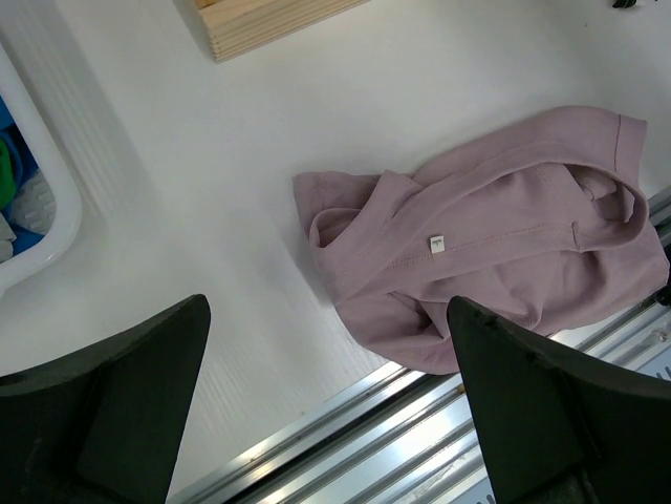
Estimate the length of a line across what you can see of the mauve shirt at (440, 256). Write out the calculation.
Physical size ~ 28.9 cm
Edges: (325, 287), (647, 203)
Apparent size = sqrt((647 - 325)**2 + (287 - 203)**2) = 333 px
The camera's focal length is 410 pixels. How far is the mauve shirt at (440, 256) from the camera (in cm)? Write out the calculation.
Depth = focal length * physical size / apparent size = 410 * 28.9 / 333 = 35.6 cm
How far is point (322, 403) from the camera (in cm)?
34.1
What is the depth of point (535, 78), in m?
0.407
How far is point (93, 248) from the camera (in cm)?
33.4
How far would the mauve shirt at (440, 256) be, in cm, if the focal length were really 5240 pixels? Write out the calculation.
Depth = focal length * physical size / apparent size = 5240 * 28.9 / 333 = 454.8 cm
